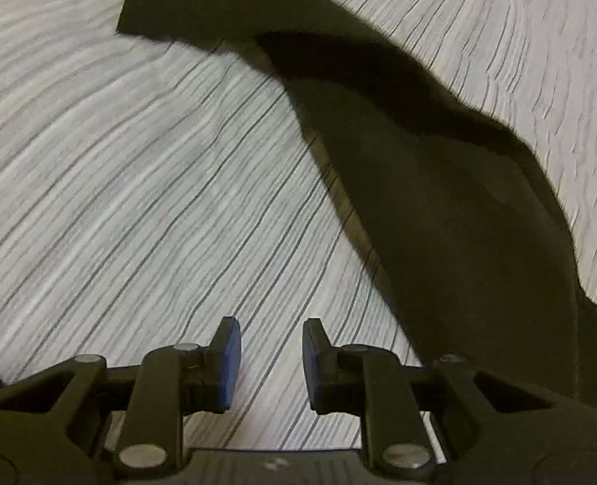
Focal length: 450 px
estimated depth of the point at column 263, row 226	0.251 m
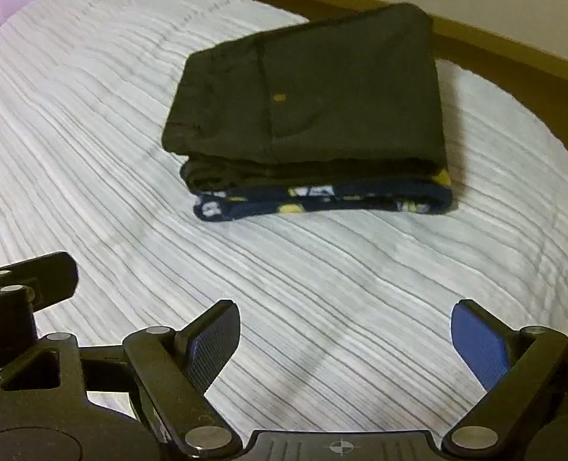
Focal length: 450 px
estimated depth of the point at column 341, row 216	0.474 m
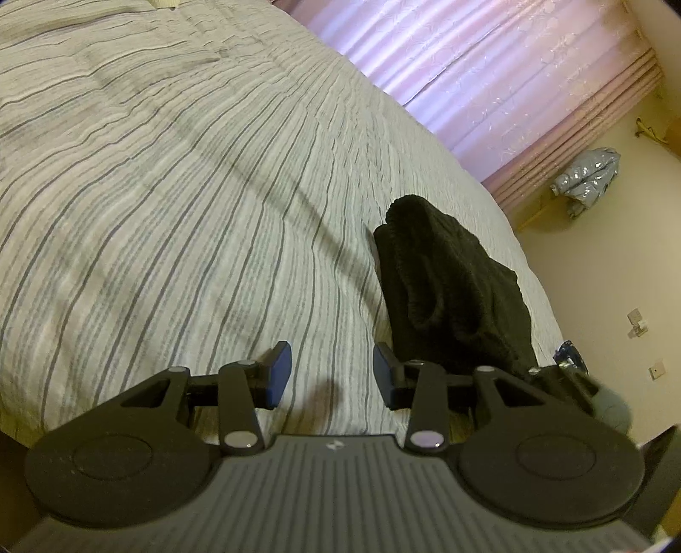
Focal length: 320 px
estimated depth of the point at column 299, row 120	0.350 m
